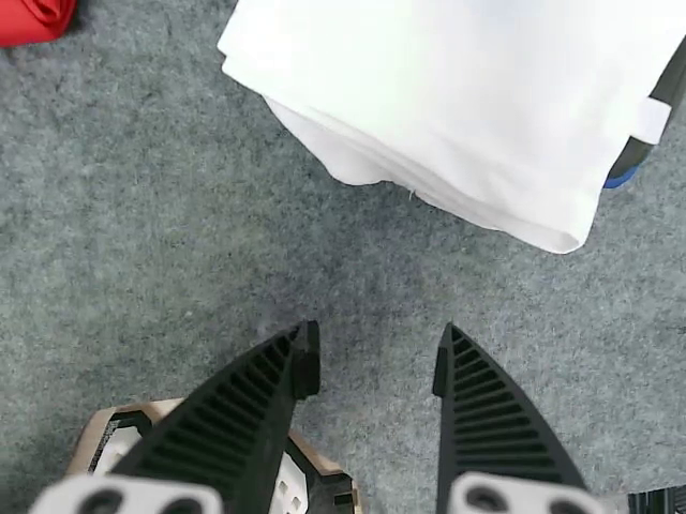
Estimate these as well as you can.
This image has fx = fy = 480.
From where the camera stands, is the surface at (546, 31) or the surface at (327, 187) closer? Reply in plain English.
The surface at (546, 31) is closer.
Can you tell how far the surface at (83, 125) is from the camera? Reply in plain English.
Maybe 21.0 cm.
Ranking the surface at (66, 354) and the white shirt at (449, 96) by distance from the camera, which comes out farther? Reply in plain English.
The surface at (66, 354) is more distant.
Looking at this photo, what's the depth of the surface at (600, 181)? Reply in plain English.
It's about 16.6 cm away.
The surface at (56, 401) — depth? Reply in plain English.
About 22.9 cm.
